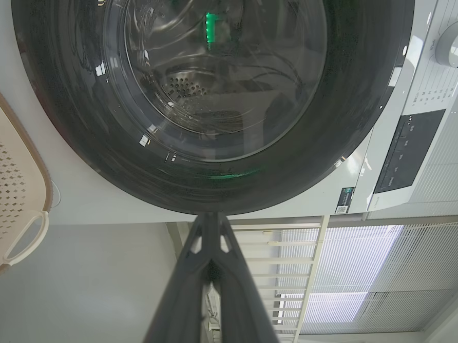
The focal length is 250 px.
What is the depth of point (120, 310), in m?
0.991
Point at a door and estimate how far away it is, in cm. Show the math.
Pixel: (344, 102)
Endpoints: (43, 107), (382, 107)
Size in the image = 382 − 43 = 339 px
Physical size ≈ 46.6 cm
Distance from the camera = focal length × physical size ÷ size in the image = 250 × 46.6 ÷ 339 = 34.4 cm
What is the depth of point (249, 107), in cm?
39.2
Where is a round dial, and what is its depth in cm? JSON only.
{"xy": [457, 44], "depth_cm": 31.0}
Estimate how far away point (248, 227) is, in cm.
189.4
